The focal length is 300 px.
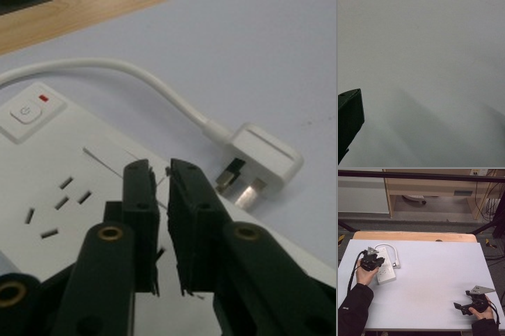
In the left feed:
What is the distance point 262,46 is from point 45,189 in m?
0.210

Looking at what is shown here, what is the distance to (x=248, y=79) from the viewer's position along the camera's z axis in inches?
9.35

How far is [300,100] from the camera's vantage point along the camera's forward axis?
22.9cm

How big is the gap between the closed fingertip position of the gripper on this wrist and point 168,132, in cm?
9.4

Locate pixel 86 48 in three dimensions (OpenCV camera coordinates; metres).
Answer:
(-0.068, -0.099, 0.244)

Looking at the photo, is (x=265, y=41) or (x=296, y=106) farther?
(x=265, y=41)

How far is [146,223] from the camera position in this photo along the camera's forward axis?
76 millimetres

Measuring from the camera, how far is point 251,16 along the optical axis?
0.928 ft

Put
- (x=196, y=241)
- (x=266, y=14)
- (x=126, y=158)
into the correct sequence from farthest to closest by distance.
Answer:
1. (x=266, y=14)
2. (x=126, y=158)
3. (x=196, y=241)

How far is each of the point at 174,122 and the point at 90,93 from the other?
0.215ft

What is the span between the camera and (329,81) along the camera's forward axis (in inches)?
9.49

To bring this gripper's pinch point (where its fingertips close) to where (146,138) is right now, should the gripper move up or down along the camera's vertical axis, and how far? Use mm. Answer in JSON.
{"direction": "up", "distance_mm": 27}

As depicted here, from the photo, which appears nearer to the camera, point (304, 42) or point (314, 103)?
point (314, 103)

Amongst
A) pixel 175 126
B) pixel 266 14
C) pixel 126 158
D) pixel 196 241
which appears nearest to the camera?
pixel 196 241

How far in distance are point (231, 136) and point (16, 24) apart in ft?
0.827

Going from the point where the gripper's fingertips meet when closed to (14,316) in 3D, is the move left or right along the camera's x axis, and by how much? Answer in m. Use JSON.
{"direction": "left", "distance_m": 0.021}

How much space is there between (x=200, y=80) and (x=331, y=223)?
0.128 m

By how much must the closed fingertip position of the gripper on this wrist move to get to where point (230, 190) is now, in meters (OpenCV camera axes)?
(0.040, 0.006, 0.065)

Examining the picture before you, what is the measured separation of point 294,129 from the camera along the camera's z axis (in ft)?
0.698

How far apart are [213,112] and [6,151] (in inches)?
5.36

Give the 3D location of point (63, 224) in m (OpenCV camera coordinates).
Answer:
(-0.048, 0.026, 0.135)

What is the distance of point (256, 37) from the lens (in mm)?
266

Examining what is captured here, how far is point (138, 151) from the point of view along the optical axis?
0.525ft

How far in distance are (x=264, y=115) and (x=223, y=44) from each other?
0.081 meters

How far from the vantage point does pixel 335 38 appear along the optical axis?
0.272 m

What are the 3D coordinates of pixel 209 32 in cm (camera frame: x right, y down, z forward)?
(3.4, -11.6, 26.6)

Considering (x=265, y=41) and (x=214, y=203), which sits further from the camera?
(x=265, y=41)
